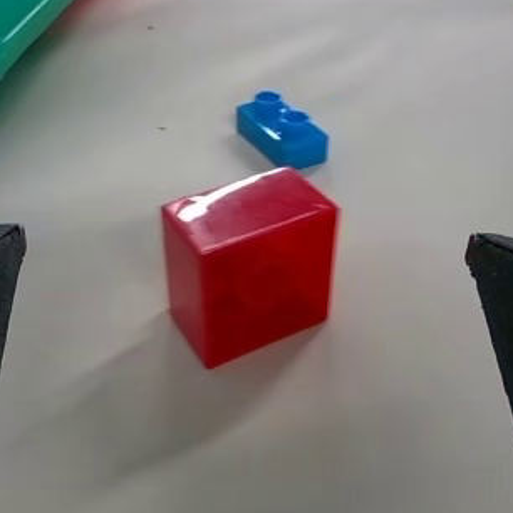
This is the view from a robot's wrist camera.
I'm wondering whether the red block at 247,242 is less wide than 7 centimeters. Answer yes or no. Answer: yes
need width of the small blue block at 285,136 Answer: About 2 centimeters.
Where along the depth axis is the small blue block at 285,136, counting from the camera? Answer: 21 centimeters or so.
